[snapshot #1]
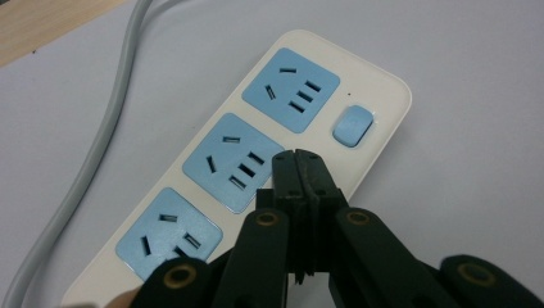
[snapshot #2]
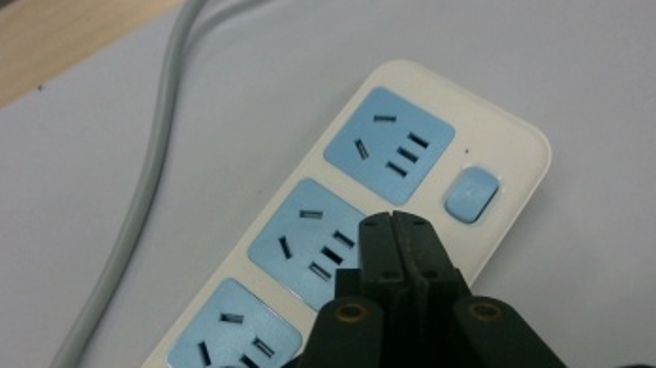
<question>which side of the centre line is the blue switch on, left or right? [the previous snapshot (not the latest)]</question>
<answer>right</answer>
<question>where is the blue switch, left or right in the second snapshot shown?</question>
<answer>right</answer>
